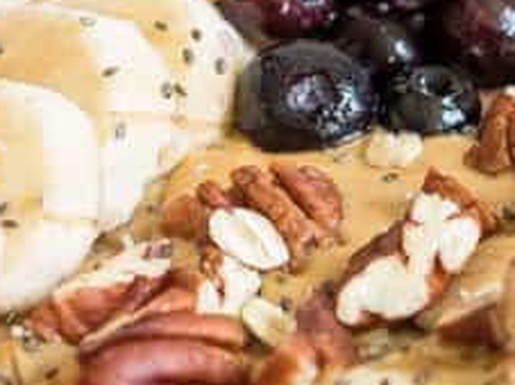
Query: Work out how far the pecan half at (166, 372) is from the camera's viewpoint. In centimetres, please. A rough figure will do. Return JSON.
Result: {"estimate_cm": 38}
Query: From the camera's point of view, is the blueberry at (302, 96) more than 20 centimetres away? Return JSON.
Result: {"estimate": true}
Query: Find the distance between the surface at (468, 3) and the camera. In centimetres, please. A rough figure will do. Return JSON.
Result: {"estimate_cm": 43}
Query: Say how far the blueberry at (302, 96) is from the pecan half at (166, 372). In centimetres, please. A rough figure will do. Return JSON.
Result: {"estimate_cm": 5}
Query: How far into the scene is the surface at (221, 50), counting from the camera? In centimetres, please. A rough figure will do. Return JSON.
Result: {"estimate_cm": 43}
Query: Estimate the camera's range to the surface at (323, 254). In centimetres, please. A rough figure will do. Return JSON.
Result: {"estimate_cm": 40}
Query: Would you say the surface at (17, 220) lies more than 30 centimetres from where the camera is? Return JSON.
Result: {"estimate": true}
